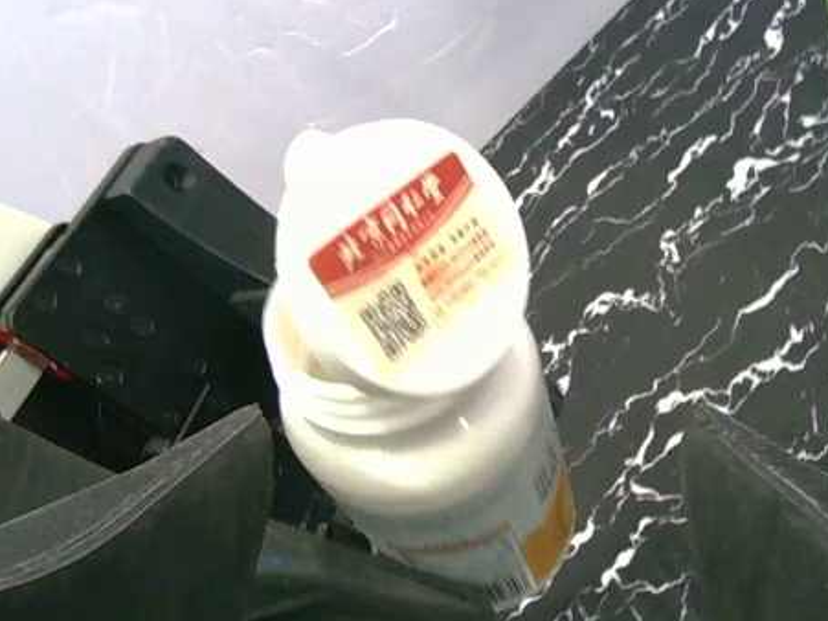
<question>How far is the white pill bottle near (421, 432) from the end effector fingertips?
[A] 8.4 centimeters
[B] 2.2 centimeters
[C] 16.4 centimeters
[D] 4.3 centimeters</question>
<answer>[B] 2.2 centimeters</answer>
